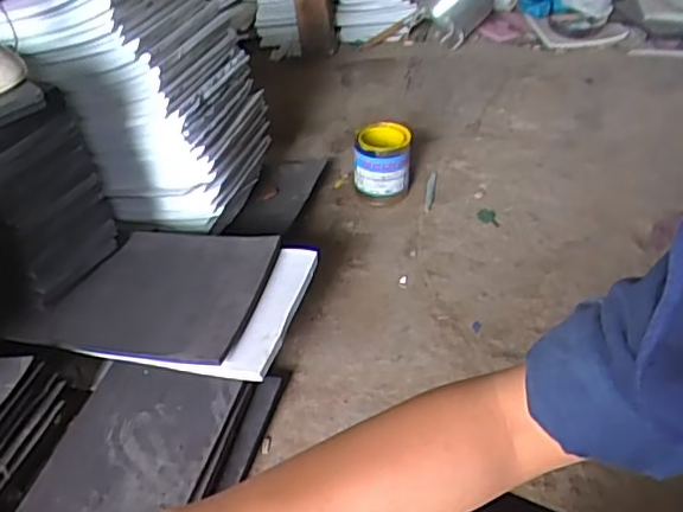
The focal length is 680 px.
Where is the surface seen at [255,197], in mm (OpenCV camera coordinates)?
(-169, -115, 1343)

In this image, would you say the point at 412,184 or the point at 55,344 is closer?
the point at 55,344

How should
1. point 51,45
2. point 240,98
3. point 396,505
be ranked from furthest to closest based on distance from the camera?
point 240,98, point 51,45, point 396,505

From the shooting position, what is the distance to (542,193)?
1.405m

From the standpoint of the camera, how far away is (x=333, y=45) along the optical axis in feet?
7.901

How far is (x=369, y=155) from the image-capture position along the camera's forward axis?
53.02 inches

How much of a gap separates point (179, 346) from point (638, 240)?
0.854 metres

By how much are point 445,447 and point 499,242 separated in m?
0.938

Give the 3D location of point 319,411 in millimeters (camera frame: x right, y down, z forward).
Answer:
(-31, 219, 962)

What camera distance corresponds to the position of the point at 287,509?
33.8 cm

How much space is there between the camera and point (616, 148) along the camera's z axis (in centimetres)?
152.0

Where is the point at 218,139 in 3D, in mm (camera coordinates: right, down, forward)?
(-221, -210, 1230)

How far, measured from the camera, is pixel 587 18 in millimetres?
2086

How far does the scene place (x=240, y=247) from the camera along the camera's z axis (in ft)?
3.476

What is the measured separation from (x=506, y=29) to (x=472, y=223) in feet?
4.007

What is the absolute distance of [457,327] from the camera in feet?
3.544

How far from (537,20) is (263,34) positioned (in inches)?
37.01

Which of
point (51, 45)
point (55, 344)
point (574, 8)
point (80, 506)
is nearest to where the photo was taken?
point (80, 506)

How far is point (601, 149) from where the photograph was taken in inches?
59.73

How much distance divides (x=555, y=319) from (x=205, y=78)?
2.368 feet

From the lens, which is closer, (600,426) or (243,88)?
(600,426)

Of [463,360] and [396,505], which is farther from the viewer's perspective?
[463,360]

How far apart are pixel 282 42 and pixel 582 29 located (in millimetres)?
1013
